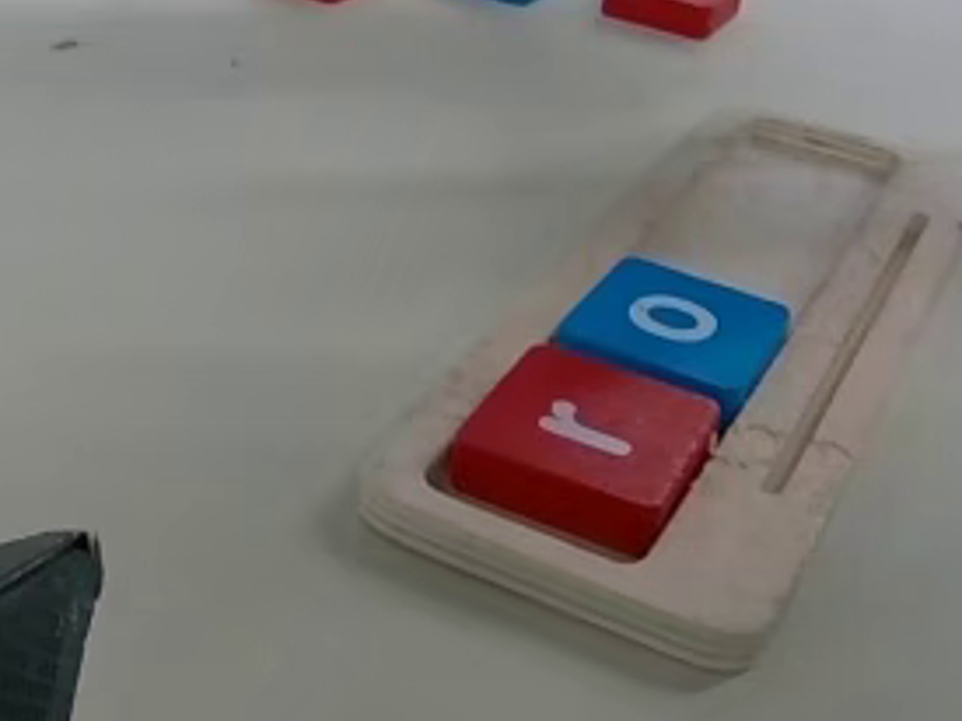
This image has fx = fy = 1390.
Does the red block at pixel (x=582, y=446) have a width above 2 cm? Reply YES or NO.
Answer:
YES.
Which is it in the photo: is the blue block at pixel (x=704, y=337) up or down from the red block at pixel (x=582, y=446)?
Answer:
Up.
